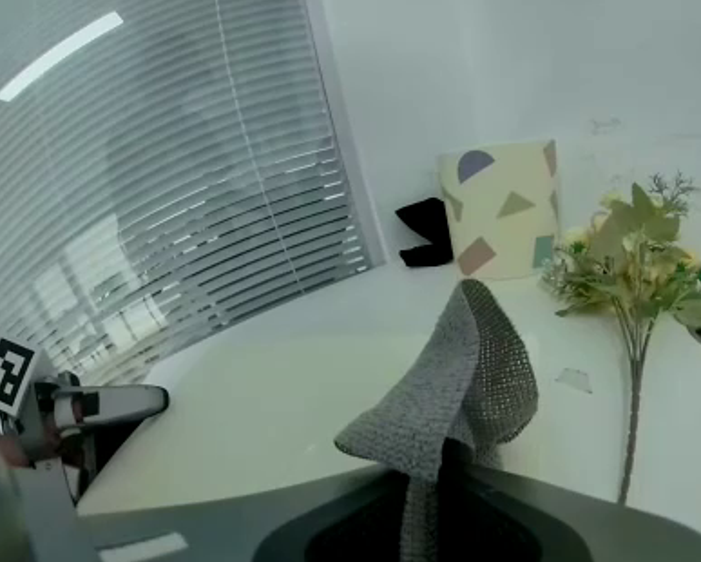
The distance from the camera to the surface at column 680, row 417 is 0.08 metres.
The distance from the camera to the surface at column 328, row 124 is 0.51 metres.
The distance from the camera to the surface at column 191, row 390 is 0.37 metres.
The distance from the camera to the surface at column 334, row 213 is 0.57 metres.
The distance from the camera to the surface at column 412, row 167 is 0.53 metres.
